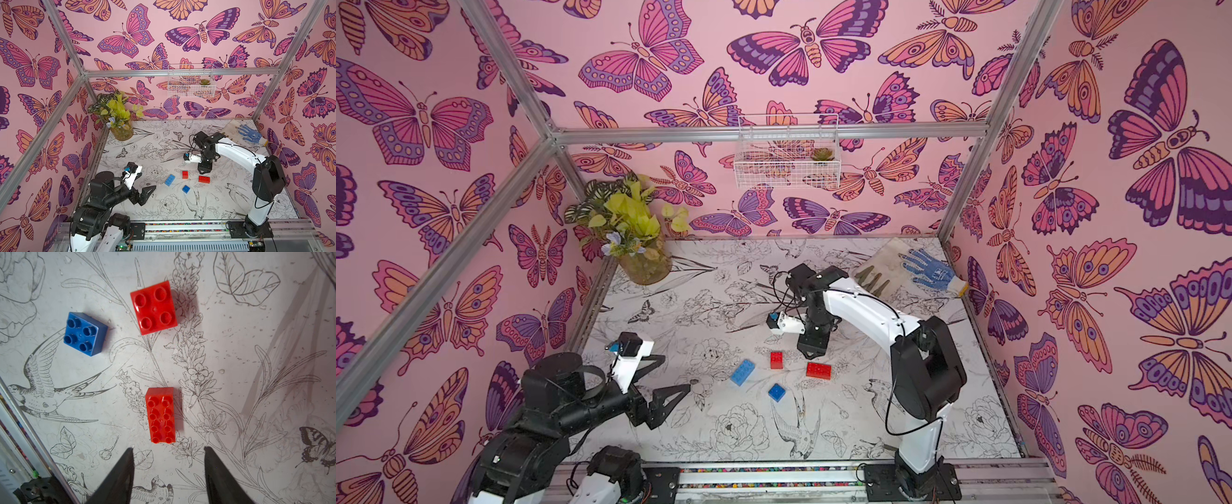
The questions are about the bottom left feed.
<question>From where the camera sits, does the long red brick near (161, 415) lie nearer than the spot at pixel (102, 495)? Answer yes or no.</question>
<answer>no</answer>
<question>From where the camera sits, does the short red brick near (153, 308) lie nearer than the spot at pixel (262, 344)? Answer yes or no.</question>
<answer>yes</answer>
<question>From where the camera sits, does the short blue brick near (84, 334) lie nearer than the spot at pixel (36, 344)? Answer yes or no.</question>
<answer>yes</answer>
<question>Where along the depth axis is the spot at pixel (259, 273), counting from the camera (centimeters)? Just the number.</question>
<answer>12.9</answer>
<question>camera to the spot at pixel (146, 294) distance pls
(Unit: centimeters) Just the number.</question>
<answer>11.1</answer>
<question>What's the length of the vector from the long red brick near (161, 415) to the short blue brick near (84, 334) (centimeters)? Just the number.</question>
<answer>11.4</answer>
